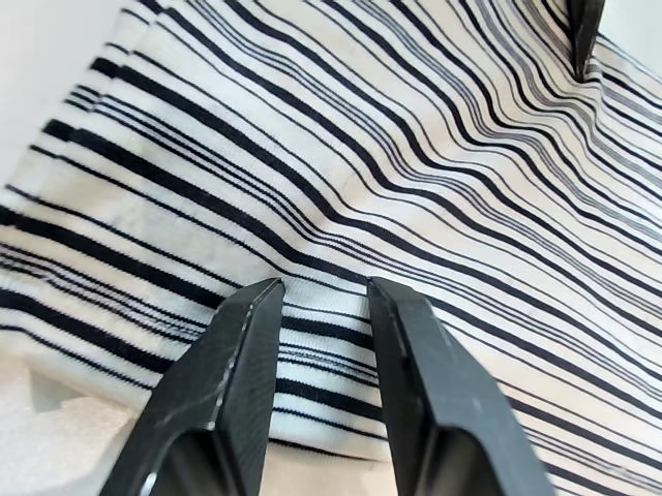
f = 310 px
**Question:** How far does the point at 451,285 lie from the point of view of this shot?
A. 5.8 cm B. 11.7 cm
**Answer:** B

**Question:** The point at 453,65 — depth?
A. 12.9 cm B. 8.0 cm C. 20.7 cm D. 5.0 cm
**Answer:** A

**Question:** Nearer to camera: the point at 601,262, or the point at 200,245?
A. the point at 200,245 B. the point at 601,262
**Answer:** A

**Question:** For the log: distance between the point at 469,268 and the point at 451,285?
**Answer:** 1.1 cm

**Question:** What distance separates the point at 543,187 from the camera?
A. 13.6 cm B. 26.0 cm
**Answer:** A

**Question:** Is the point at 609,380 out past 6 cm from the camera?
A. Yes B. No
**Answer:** A

